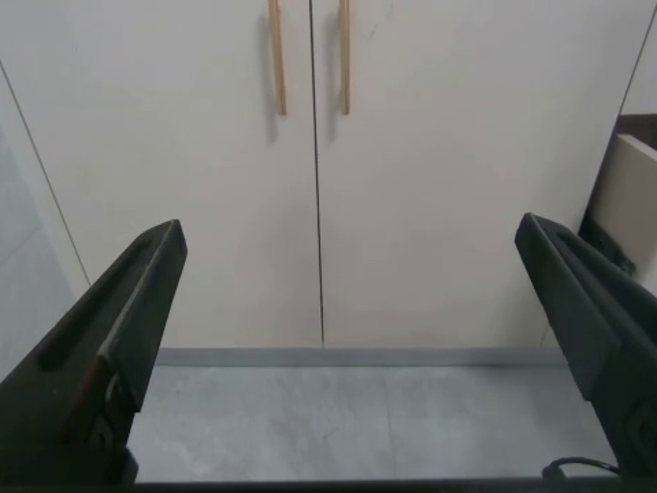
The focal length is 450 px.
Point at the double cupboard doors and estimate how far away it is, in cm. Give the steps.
Position in the image: (322, 163)
Opposite edges: (47, 173), (596, 173)
Size in pixels = 596 − 47 = 549 px
True size ≈ 76.9 cm
Distance = focal length × true size / size in pixels = 450 × 76.9 / 549 = 63.0 cm
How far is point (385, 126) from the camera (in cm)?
58.4
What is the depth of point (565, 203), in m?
0.653
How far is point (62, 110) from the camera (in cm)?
56.5
